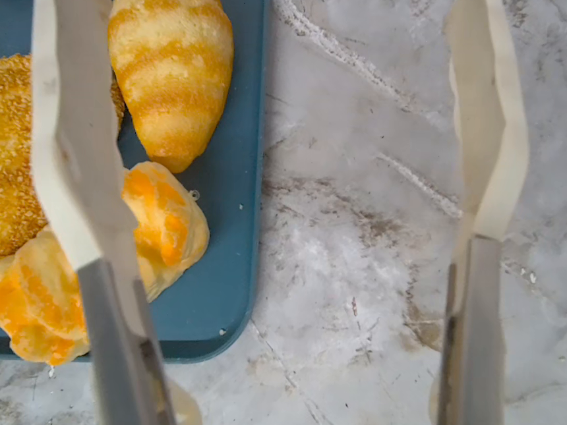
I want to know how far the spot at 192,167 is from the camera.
Around 0.271 metres.
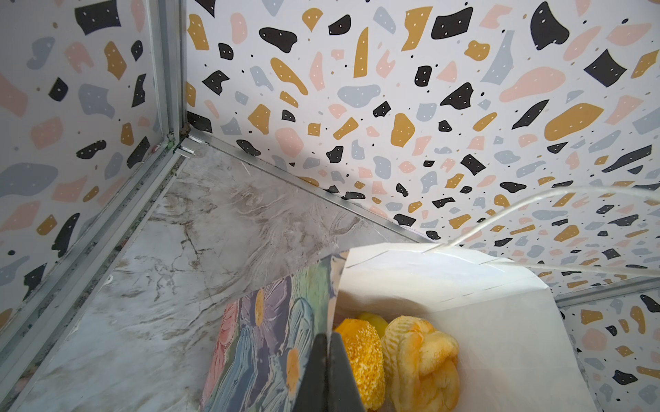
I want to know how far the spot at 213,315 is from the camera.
Around 0.306 metres.
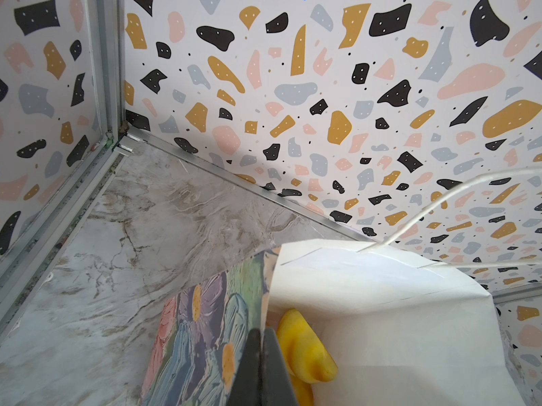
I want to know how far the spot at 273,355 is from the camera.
Around 0.075 metres.
